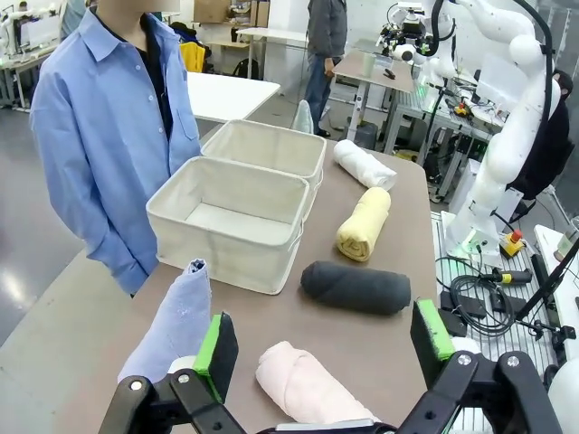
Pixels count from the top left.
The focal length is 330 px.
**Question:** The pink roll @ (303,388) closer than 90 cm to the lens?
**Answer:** Yes

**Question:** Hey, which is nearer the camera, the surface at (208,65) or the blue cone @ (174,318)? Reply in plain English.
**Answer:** Looking at the surface at (208,65) and the blue cone @ (174,318), the camera sits closer to the blue cone @ (174,318).

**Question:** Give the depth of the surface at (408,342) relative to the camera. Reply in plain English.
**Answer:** From the viewpoint of this photo, the surface at (408,342) is 57.7 cm away.

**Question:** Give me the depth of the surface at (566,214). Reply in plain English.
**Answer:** The surface at (566,214) has a depth from the camera of 276.1 cm.

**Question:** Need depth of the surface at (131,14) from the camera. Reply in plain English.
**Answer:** The surface at (131,14) lies at roughly 51.9 cm from the camera.

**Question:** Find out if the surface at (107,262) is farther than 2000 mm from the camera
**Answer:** No

